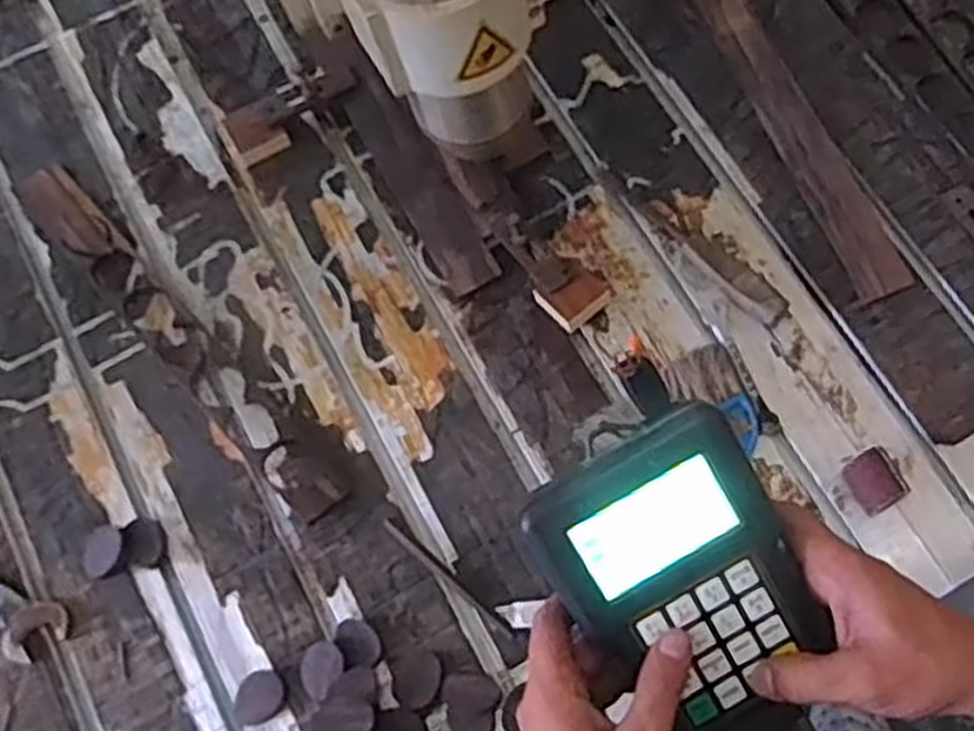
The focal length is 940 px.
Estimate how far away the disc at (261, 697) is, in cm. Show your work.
Edge pixels: (260, 669), (260, 726)
Real size ~ 4.5 cm
Apparent size = 726 - 669 = 57 px
Depth = focal length * real size / apparent size = 940 * 4.5 / 57 = 74.2 cm
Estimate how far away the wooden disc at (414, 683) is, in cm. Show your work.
Edge pixels: (417, 647), (417, 712)
Real size ~ 5.1 cm
Apparent size = 712 - 647 = 65 px
Depth = focal length * real size / apparent size = 940 * 5.1 / 65 = 73.8 cm
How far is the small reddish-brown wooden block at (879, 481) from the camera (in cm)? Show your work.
Edge pixels: (857, 454), (891, 508)
Real size ~ 5.2 cm
Apparent size = sqrt((891 - 857)**2 + (508 - 454)**2) = 64 px
Depth = focal length * real size / apparent size = 940 * 5.2 / 64 = 76.4 cm
